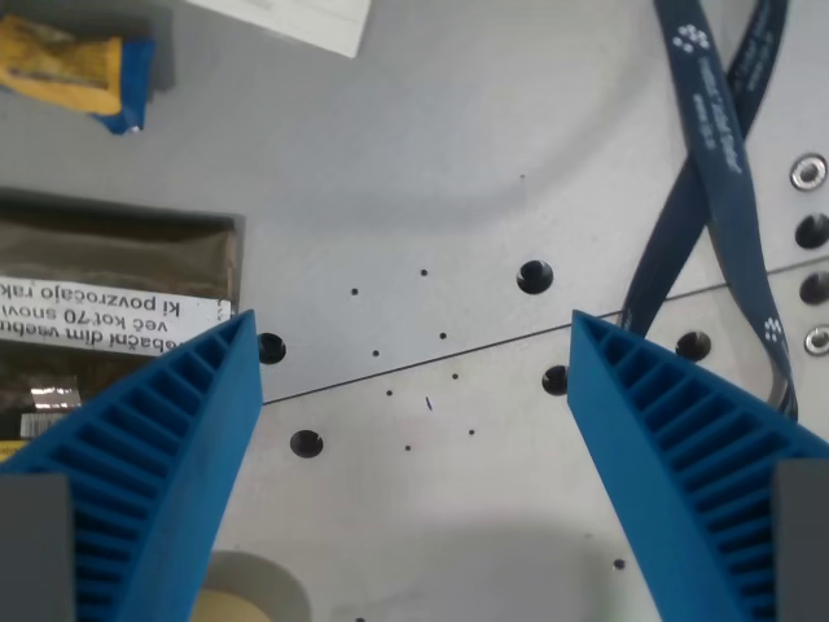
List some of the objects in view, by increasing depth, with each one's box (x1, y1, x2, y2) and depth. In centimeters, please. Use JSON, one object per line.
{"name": "yellow blue candy wrapper", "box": [0, 14, 154, 135], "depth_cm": 31.7}
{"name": "dark blue lanyard", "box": [622, 0, 797, 419], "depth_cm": 36.1}

